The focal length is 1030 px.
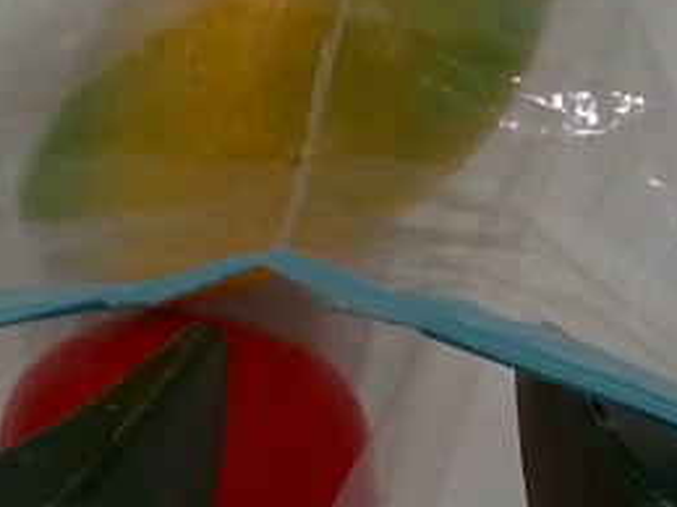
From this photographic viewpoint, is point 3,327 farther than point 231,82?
Yes

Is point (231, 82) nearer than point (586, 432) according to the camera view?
No

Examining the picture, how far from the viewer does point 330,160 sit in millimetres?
197

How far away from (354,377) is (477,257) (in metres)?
0.039

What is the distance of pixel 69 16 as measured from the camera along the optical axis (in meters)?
0.218

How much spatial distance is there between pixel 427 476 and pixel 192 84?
11.3 cm

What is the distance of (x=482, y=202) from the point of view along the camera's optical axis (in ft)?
0.737

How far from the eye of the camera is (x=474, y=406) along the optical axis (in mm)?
243

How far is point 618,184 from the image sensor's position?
0.744ft

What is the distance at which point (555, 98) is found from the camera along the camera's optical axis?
0.727 ft

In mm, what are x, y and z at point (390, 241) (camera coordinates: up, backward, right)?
(3, -224, 12)

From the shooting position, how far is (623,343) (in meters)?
0.233

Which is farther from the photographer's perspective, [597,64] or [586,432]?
[597,64]

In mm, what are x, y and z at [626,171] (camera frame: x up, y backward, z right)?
(19, -226, 65)

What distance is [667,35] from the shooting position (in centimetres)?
22.4

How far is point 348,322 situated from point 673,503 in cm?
14.8

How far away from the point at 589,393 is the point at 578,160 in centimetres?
12.2

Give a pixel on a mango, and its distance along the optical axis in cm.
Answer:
[291, 66], 18.8 cm
